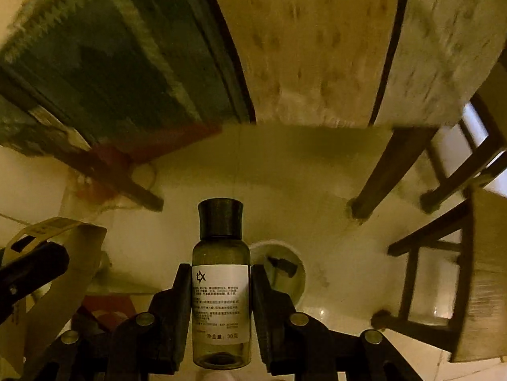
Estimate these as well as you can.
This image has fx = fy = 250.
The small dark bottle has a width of 0.025 metres.
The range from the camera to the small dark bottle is 0.097 metres.
